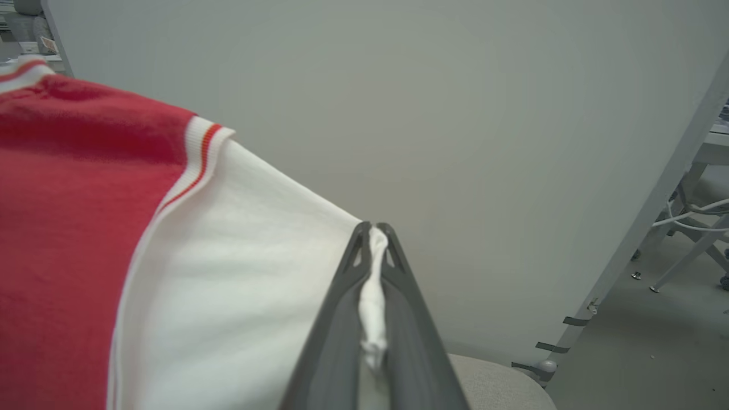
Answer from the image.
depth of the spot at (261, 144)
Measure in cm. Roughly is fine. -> 55 cm
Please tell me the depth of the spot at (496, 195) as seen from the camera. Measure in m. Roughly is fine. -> 0.48 m
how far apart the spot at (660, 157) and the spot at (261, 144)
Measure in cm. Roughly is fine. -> 66 cm
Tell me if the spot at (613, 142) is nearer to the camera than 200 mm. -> Nope
